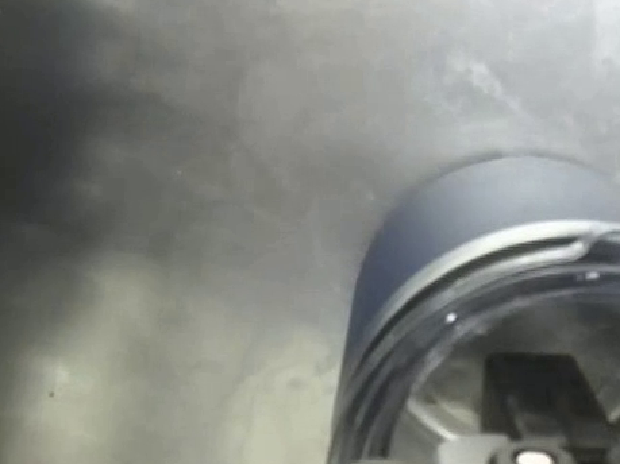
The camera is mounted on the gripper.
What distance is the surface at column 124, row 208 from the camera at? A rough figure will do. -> 278 mm
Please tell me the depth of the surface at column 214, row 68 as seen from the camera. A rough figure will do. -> 267 mm
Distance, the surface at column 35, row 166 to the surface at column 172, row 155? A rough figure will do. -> 38 mm
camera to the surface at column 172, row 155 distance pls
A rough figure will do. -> 273 mm
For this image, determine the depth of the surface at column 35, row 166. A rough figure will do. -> 278 mm
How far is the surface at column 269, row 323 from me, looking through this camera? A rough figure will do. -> 281 mm
